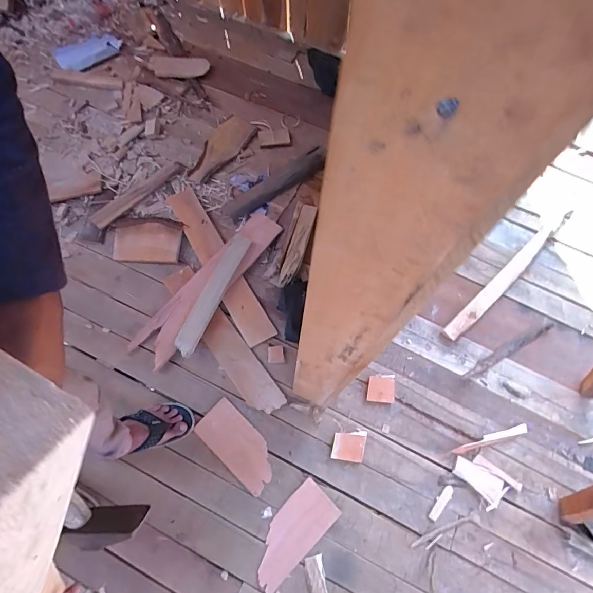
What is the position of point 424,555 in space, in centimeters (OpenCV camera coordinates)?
(31.3, 63.4, 92.6)

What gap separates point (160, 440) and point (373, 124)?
3.341 ft

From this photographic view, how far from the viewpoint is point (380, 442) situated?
1026 millimetres

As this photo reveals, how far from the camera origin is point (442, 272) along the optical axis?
0.837ft

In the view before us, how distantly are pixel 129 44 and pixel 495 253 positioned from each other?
178.1cm

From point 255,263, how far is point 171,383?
442 mm

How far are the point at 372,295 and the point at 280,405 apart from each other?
78.0cm

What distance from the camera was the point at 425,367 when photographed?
1111 mm

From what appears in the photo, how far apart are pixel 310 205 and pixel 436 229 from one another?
3.560 feet

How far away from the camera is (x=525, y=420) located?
1061mm

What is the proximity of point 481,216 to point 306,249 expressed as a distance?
3.344 feet

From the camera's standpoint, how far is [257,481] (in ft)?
3.184

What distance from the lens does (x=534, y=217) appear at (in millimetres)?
1303

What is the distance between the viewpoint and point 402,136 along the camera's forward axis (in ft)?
0.568

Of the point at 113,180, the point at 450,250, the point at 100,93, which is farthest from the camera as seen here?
the point at 100,93

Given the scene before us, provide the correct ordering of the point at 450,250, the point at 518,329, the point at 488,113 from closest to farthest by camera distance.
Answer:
the point at 488,113, the point at 450,250, the point at 518,329

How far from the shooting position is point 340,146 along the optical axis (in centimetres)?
19.3

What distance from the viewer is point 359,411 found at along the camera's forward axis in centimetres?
105.0

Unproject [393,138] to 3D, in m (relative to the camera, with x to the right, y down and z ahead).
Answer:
(0.045, -0.074, 0.176)

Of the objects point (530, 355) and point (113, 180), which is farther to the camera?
point (113, 180)

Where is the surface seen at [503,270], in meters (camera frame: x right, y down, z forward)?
(0.678, -0.085, 1.236)

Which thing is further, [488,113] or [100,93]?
[100,93]

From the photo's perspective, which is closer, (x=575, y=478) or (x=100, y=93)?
(x=575, y=478)
